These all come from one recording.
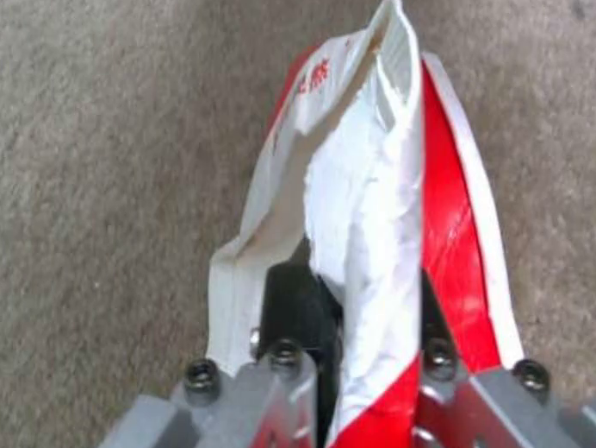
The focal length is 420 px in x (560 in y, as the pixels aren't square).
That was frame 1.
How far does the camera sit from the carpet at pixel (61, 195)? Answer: roughly 17.1 centimetres
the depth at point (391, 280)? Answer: roughly 10.0 centimetres
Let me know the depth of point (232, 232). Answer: roughly 15.5 centimetres
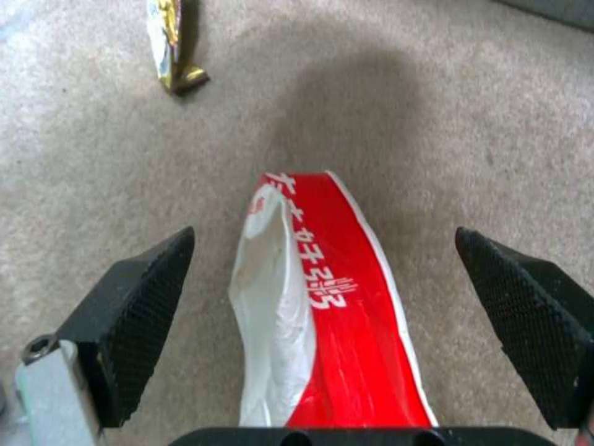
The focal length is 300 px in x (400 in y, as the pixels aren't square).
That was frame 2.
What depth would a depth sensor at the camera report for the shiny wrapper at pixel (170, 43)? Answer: roughly 30.7 centimetres
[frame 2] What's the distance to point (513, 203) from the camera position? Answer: roughly 21.2 centimetres
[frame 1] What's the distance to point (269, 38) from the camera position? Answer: roughly 19.7 centimetres
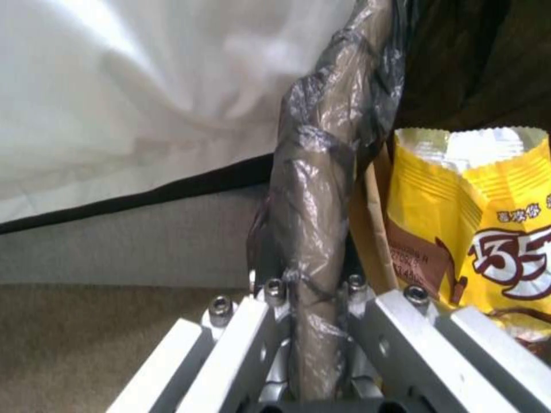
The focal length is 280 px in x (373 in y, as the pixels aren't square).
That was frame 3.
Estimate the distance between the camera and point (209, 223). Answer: roughly 34.2 centimetres
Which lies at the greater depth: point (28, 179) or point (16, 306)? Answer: point (16, 306)
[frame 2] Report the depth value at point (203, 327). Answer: roughly 19.5 centimetres
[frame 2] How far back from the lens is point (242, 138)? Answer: roughly 26.6 centimetres
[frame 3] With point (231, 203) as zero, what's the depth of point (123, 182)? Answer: roughly -11.8 centimetres
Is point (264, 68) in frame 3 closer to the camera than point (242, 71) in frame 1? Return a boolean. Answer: true
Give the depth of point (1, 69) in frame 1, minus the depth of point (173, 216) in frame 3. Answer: -11.7 centimetres
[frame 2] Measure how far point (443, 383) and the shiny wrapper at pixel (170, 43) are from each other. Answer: roughly 32.5 centimetres
